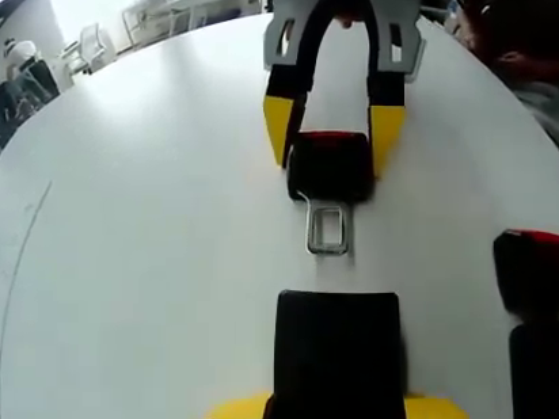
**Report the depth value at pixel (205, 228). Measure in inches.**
7.1 in

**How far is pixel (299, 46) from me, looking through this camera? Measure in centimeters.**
16.7 cm

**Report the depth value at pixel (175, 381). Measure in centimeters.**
12.6 cm

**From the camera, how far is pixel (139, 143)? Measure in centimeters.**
26.6 cm

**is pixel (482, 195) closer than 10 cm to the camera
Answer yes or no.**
No

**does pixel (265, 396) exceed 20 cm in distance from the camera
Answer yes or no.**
No

